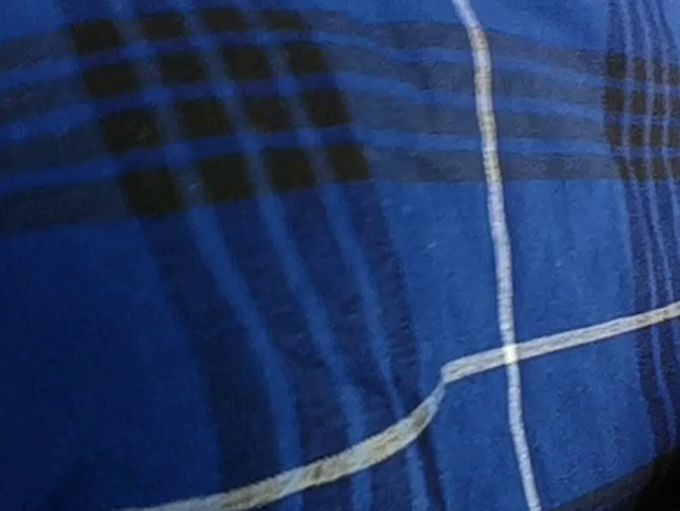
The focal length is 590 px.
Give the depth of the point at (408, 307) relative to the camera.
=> Approximately 0.095 meters
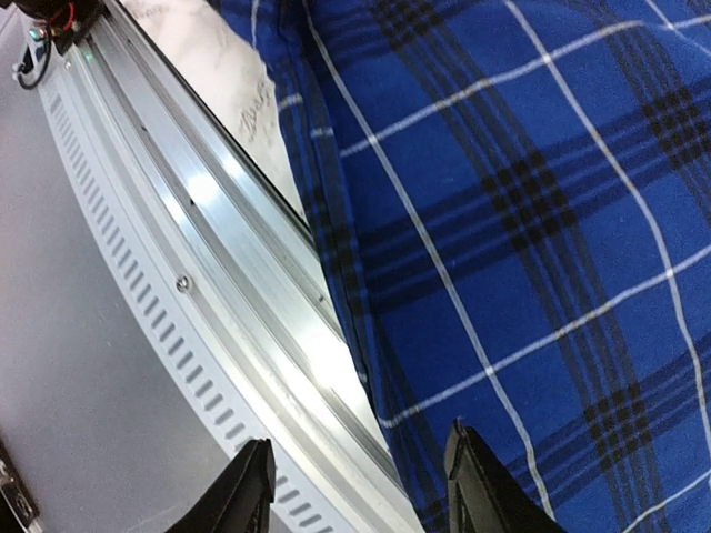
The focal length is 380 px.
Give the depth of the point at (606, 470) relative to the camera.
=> Approximately 0.141 meters
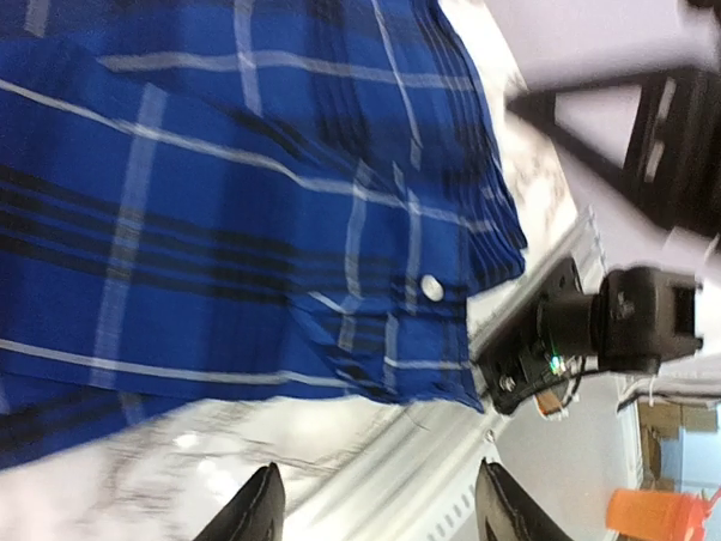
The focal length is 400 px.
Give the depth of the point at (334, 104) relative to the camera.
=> Approximately 0.239 meters
